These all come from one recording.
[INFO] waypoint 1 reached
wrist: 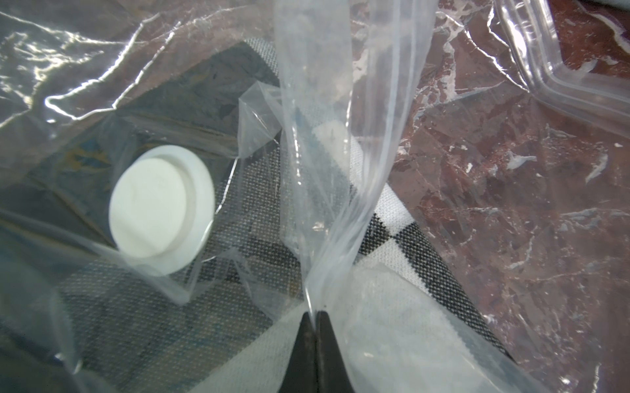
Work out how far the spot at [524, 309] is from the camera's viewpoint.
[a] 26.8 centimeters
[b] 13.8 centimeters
b
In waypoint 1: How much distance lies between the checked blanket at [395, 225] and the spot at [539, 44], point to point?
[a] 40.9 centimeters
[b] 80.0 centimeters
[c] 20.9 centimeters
c
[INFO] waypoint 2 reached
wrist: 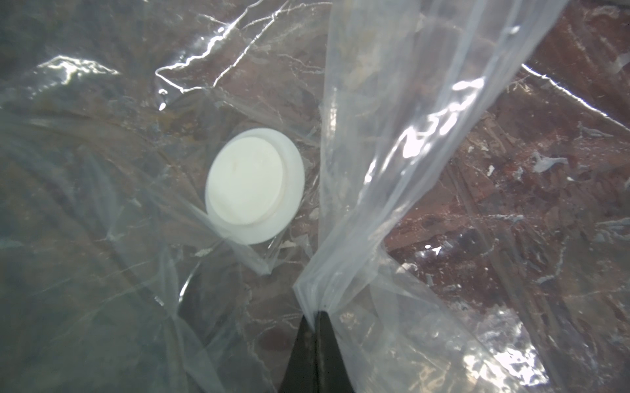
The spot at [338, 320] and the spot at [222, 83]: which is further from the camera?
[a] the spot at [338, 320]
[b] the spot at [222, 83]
b
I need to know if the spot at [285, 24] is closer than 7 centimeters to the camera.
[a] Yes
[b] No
b
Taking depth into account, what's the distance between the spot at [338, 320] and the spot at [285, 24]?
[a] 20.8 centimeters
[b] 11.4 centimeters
a
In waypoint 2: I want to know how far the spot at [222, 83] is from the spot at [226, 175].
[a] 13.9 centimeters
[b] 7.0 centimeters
b
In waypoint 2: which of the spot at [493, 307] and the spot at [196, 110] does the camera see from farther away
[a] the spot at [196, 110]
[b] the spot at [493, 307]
a
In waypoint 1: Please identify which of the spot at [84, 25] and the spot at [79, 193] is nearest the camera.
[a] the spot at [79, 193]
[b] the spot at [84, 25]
a
